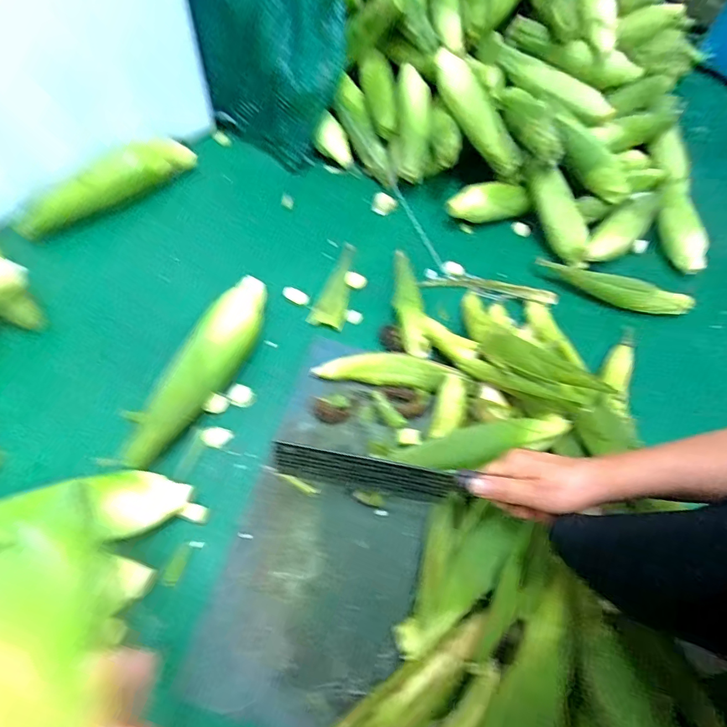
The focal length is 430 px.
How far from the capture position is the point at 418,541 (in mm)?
503

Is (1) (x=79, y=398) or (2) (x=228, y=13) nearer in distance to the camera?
(1) (x=79, y=398)

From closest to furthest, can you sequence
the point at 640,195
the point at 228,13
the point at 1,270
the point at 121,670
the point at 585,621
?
the point at 121,670 → the point at 585,621 → the point at 1,270 → the point at 228,13 → the point at 640,195

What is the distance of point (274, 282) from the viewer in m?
0.673

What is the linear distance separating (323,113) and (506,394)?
63.2 cm

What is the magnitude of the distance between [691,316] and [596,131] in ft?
1.212

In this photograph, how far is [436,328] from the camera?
2.061ft

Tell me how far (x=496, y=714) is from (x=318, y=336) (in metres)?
0.471

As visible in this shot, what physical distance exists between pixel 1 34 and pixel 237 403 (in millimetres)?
678

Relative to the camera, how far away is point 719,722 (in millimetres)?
436

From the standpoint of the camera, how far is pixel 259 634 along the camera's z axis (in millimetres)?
451

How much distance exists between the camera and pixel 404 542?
0.503 meters

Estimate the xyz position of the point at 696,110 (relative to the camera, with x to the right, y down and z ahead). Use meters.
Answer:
(0.771, -0.585, 0.999)

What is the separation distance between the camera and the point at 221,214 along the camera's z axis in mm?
760

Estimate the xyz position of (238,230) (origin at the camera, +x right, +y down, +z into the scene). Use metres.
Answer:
(-0.217, -0.229, 0.747)

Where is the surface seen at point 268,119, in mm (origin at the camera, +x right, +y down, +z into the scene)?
(-177, -454, 804)

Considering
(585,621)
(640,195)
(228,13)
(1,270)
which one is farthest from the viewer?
(640,195)

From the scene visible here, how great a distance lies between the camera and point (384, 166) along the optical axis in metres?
0.796

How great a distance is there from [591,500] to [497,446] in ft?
0.407

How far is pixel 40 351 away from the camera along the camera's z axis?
596 millimetres

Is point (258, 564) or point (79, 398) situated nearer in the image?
point (258, 564)

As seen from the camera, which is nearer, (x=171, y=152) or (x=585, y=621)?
(x=585, y=621)

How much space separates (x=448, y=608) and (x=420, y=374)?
0.894 feet
